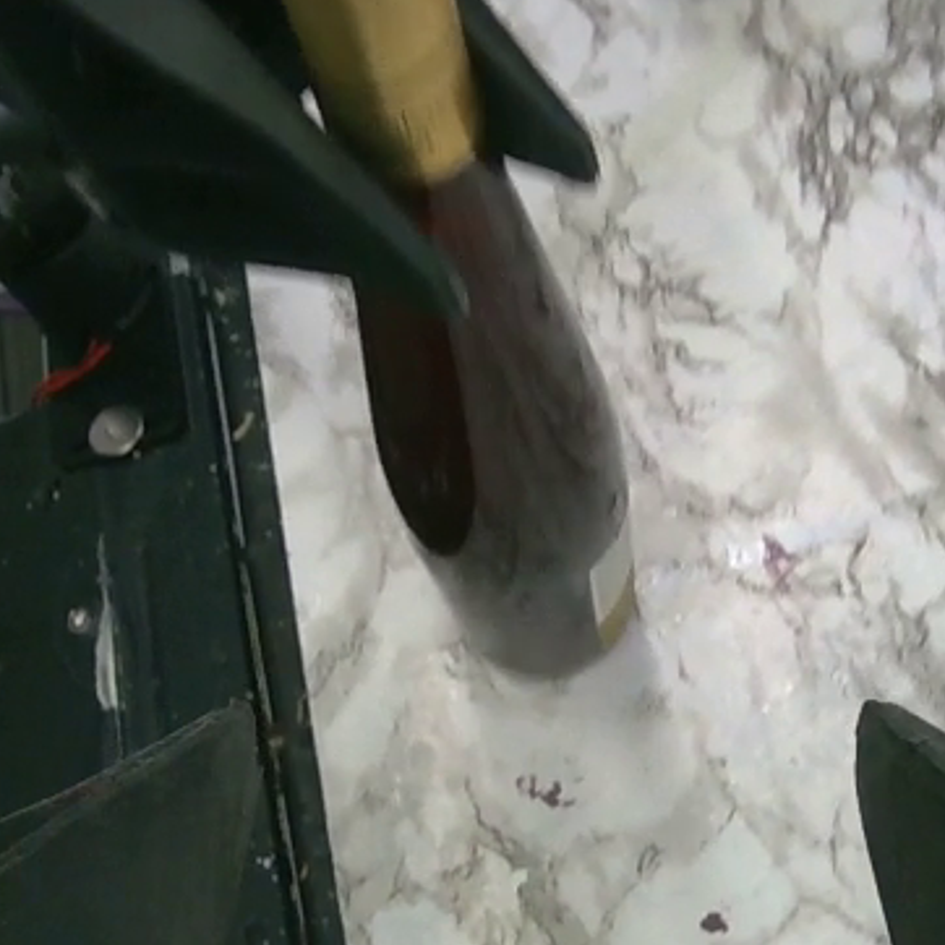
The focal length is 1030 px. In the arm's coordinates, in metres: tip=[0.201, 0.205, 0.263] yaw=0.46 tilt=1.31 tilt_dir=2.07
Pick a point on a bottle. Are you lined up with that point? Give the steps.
Bottle: at (489, 395)
Spot straight below the gripper: (690, 938)
Gap right in the image ≈ -0.023 m
Gap up in the image ≈ 0.093 m
Image right, in the arm's axes = (cos(yaw), sin(yaw)) = (cos(0.46), sin(0.46)) = (0.896, 0.444)
Image up, in the arm's axes = (-sin(yaw), cos(yaw)) = (-0.444, 0.896)
Move = gap right · image right + gap up · image up = -0.023 · (0.896, 0.444) + 0.093 · (-0.444, 0.896) = (-0.062, 0.073) m
Goal = tip + move = (0.201, 0.205) + (-0.062, 0.073) = (0.139, 0.278) m
Distance to move = √((-0.062)² + 0.073²) = 0.096 m
Lined up (within 0.02 m)? 0.096 ≥ 0.02, so no
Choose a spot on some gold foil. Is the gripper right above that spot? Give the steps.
Gold foil: at (379, 30)
Spot straight below the gripper: (690, 938)
Gap right in the image ≈ -0.020 m
Gap up in the image ≈ 0.106 m
Image right, in the arm's axes = (cos(yaw), sin(yaw)) = (cos(0.46), sin(0.46)) = (0.896, 0.444)
Image up, in the arm's axes = (-sin(yaw), cos(yaw)) = (-0.444, 0.896)
Move = gap right · image right + gap up · image up = -0.020 · (0.896, 0.444) + 0.106 · (-0.444, 0.896) = (-0.065, 0.086) m
Goal = tip + move = (0.201, 0.205) + (-0.065, 0.086) = (0.136, 0.291) m
Distance to move = √((-0.065)² + 0.086²) = 0.108 m
Lined up (within 0.02 m)? 0.108 ≥ 0.02, so no
